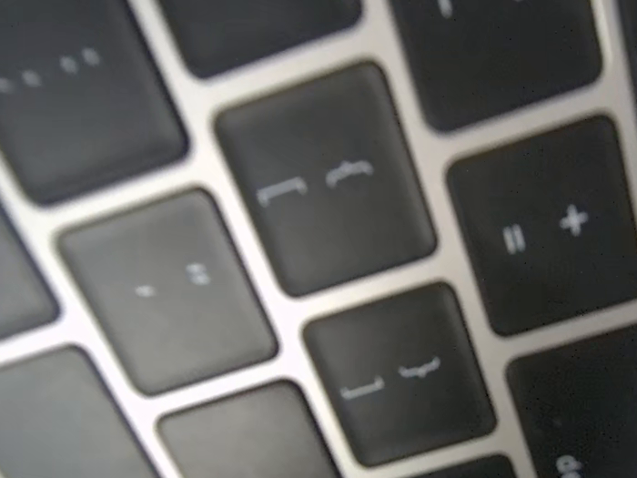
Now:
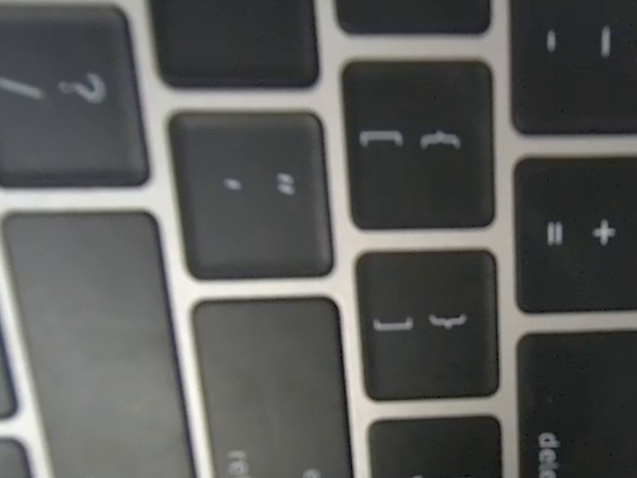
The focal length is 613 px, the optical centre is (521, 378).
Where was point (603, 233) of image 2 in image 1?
[573, 221]
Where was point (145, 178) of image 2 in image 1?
[56, 311]
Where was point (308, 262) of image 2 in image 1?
[252, 348]
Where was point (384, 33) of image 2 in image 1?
[243, 65]
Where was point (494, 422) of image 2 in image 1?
[502, 458]
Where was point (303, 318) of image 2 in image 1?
[268, 405]
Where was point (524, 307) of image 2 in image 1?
[501, 331]
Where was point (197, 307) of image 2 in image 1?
[159, 423]
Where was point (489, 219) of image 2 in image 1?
[433, 245]
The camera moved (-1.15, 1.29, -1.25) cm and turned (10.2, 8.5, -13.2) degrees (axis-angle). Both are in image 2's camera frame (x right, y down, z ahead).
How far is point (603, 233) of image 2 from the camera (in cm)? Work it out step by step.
Same point in image 1: (573, 221)
Lens distortion: small, but non-square pixels can throw off triangulation
Depth ≈ 7.1 cm
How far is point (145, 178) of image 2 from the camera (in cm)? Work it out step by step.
Same point in image 1: (56, 311)
Lens distortion: small, but non-square pixels can throw off triangulation
Depth ≈ 6.5 cm
